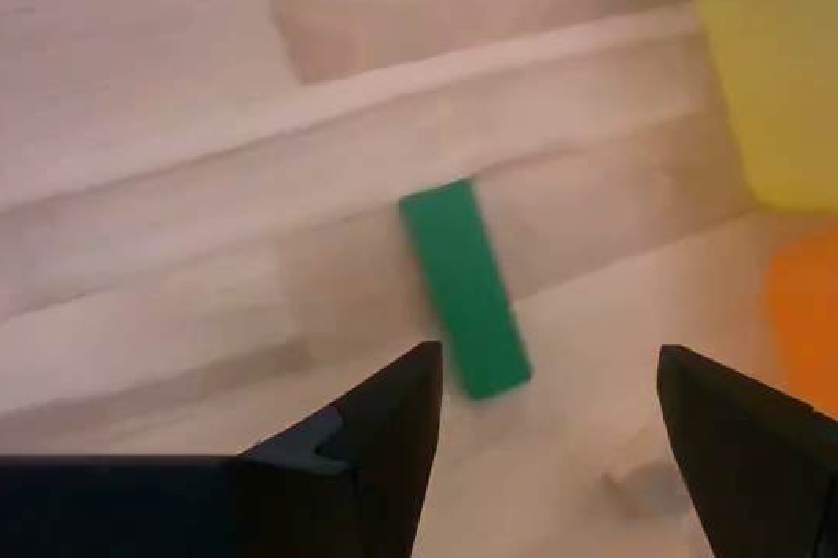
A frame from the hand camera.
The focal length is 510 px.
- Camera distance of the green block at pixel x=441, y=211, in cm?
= 18
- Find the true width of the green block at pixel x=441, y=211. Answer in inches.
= 1
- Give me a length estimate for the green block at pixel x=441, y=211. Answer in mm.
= 79
